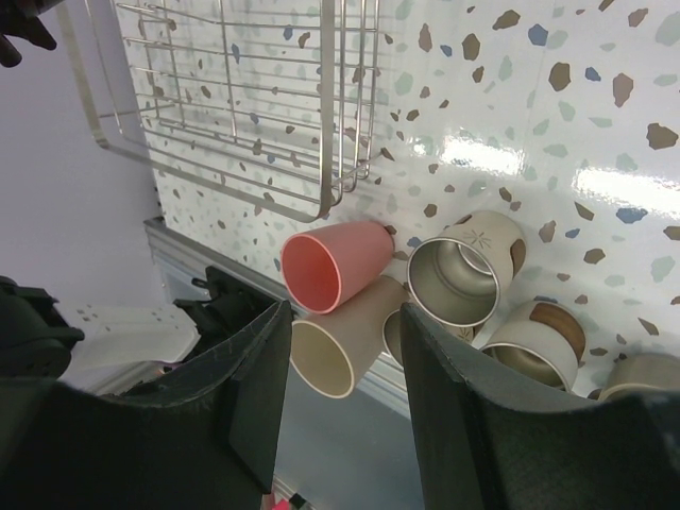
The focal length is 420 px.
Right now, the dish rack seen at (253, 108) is 16.5 inches from the gripper tips.
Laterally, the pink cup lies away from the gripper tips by 0.2 inches left.
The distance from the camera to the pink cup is 14.5 inches.
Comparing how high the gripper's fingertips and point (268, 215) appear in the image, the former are lower.
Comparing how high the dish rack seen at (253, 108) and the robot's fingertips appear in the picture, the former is higher.
